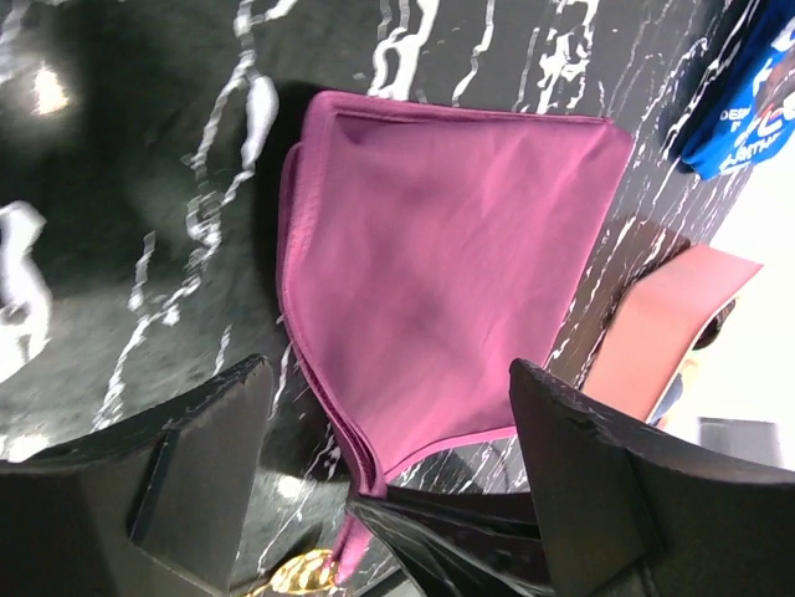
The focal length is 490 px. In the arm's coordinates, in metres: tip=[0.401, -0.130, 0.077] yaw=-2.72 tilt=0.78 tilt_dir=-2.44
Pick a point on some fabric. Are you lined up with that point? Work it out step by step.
Fabric: pixel (440, 226)
Where the gripper would land if lowered straight down: (293, 287)
Error right in the image ≈ 0.084 m
Error up in the image ≈ -0.008 m (measured in the arm's xy plane; from this camera angle, the point appears above the landing spot)
Image right, in the arm's axes = (cos(yaw), sin(yaw)) = (cos(-2.72), sin(-2.72)) = (-0.912, -0.409)
Image up, in the arm's axes = (-sin(yaw), cos(yaw)) = (0.409, -0.912)
Move = error right × image right + error up × image up = 0.084 × (-0.912, -0.409) + (-0.008) × (0.409, -0.912) = (-0.080, -0.027) m
Goal = tip + move = (0.401, -0.130) + (-0.080, -0.027) = (0.321, -0.157) m
Length of the move = √((-0.080)² + (-0.027)²) = 0.084 m
Lined up (within 0.02 m)? 0.084 ≥ 0.02, so no
